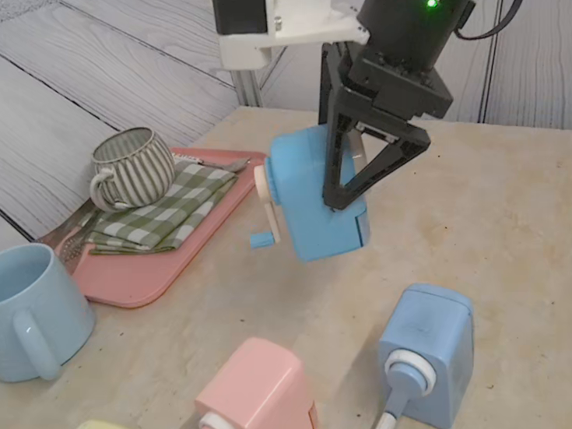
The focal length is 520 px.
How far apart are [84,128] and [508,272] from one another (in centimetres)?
55.4

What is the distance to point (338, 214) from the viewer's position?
0.365m

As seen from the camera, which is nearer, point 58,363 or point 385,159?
point 385,159

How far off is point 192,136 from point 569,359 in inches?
25.15

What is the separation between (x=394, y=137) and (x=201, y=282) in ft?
1.014

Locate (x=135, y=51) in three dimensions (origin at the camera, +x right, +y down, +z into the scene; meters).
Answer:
(-0.213, -0.219, 0.769)

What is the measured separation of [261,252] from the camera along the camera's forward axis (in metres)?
0.578

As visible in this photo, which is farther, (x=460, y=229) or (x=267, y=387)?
(x=460, y=229)

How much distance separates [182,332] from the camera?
19.95 inches

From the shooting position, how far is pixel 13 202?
651 millimetres

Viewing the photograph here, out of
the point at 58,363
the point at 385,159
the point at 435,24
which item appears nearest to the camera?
the point at 435,24

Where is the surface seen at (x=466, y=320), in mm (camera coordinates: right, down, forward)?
(127, 69, 358)

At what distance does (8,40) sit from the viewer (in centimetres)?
63.4

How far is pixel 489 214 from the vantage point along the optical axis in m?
0.551

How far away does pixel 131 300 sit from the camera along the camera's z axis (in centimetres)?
54.6

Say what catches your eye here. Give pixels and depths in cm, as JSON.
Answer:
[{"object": "bright blue pencil sharpener", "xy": [311, 194], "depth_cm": 35.8}]

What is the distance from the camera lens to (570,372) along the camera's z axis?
387 mm

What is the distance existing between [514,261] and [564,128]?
297 millimetres
